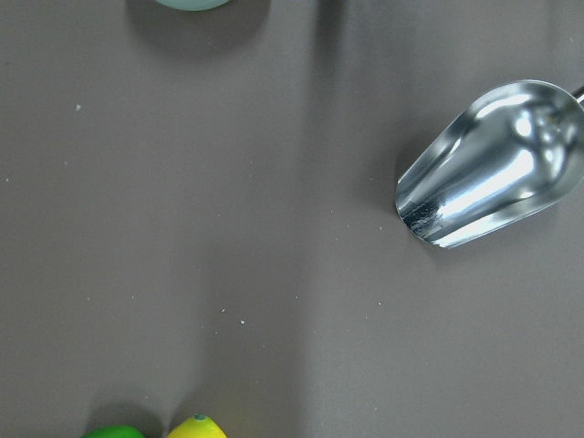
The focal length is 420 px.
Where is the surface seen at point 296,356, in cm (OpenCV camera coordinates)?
(0.3, 11.9, 36.2)

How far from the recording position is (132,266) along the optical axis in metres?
0.380

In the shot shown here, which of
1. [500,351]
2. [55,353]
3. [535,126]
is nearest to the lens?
[535,126]

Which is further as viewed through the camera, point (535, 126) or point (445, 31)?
point (445, 31)

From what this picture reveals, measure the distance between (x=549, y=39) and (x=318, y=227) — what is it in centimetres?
25.0

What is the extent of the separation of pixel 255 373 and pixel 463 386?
0.567 ft

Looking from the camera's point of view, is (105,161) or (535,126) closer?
(535,126)

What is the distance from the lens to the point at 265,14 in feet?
1.240

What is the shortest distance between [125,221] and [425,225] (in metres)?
0.262

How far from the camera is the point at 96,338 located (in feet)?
1.248

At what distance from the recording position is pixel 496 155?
327 mm

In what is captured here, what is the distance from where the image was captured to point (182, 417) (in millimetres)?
369

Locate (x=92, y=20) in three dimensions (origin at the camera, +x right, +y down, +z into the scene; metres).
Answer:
(-0.188, -0.185, 0.394)

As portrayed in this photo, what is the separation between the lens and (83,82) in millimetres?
392

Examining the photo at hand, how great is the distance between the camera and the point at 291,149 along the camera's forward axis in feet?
1.214

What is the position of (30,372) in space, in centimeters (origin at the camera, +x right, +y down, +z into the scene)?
(-24.0, 14.2, 38.5)

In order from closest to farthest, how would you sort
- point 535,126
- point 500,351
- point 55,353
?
point 535,126 < point 500,351 < point 55,353

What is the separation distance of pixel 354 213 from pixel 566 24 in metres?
0.238

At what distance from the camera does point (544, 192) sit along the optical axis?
1.055 ft

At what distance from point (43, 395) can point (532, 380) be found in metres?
0.425

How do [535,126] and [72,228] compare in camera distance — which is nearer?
[535,126]

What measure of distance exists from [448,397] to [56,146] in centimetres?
41.1

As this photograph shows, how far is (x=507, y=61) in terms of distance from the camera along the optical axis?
1.165ft
